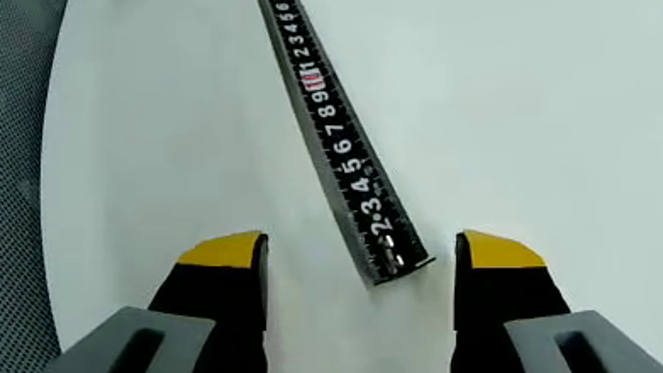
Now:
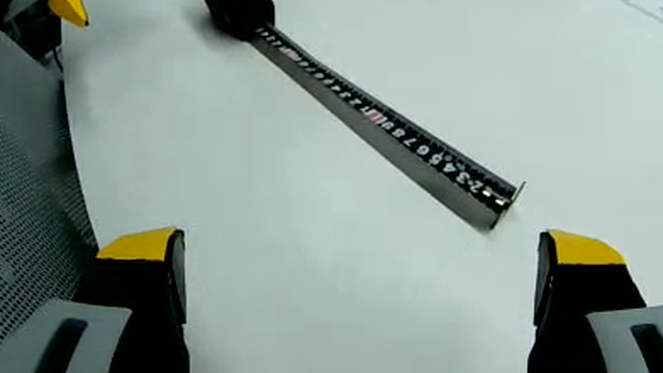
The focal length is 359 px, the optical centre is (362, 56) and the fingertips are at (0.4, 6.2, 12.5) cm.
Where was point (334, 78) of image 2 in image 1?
[298, 14]
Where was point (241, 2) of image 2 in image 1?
out of view
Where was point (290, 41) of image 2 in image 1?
out of view
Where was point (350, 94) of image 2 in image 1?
[302, 39]
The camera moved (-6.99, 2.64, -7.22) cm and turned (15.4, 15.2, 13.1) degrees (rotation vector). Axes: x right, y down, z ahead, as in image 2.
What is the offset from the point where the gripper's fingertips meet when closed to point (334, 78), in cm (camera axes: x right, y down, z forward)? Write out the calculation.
In image 1: (298, 14)
Lens distortion: small
Corrected for the turn = (298, 14) rotated by (-15.4, -15.2, -13.1) degrees = (194, 141)
Parallax in x = 194 - 334 = -140 px
Pixels from centre = 194 - 362 = -168 px
Depth = (focal length * move right - pixels from centre * move ahead) / parallax = (359 * (-6.99) - (-168) * (-7.22)) / (-140) = (-2509.41 - 1212.96) / (-140) = -3722.37 / (-140) = 26.6 cm
Right of the camera = (x - centre x) * depth / focal length = (334 - 362) * 26.6 / 359 = -2.1 cm
Down from the camera = (y - centre y) * depth / focal length = (78 - 56) * 26.6 / 359 = 1.6 cm
Offset = (right, down, depth) - fingertips = (-2.1, 1.6, 26.6) - (0.4, 6.2, 12.5) = (-2.5, -4.6, 14.1) cm
Is that point where the fingertips would close? no
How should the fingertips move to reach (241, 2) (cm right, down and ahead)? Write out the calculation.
In image 1: out of view, so can't triangulate
Estimated depth ≈ 30.0 cm
Right of the camera ≈ -10.6 cm
Down from the camera ≈ -4.7 cm
Offset = (right, down, depth) - fingertips = (-10.6, -4.7, 30.0) - (0.4, 6.2, 12.5) = (-11.0, -10.9, 17.5) cm
Is that point where the fingertips would close? no
